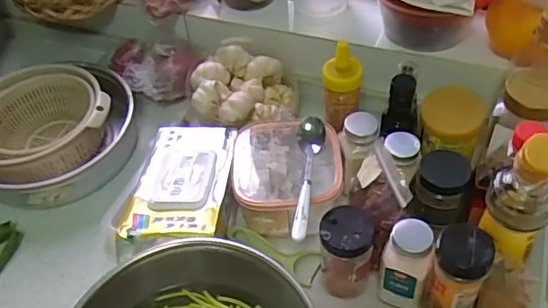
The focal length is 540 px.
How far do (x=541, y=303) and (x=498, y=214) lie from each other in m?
0.164

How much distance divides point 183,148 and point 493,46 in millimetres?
448

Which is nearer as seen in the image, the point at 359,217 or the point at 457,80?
the point at 359,217

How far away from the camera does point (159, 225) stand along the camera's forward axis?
0.604 metres

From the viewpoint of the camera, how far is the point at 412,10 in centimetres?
69.7

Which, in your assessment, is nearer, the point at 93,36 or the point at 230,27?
the point at 230,27

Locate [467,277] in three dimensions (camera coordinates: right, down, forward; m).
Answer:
(0.192, 0.122, 0.534)

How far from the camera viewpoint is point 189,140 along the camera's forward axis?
0.753 metres

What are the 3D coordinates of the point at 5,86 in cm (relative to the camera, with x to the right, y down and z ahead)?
(-42.1, -10.5, 84.2)

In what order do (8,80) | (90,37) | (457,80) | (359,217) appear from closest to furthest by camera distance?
1. (359,217)
2. (457,80)
3. (8,80)
4. (90,37)

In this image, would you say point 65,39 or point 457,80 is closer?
point 457,80

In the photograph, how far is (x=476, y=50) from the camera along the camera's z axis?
0.746m

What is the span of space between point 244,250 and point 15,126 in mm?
498

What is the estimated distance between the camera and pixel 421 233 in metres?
0.557

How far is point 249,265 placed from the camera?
54.6cm

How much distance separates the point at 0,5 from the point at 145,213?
67.7 centimetres

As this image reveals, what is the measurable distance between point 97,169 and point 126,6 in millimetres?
324

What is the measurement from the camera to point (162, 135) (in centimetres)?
73.9

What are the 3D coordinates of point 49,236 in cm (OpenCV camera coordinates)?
(-30.9, 11.4, 74.0)

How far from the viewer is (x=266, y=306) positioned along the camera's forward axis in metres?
0.550

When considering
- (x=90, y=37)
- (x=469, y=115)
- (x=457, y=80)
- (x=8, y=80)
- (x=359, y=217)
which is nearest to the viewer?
(x=359, y=217)

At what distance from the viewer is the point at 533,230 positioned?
20.27 inches
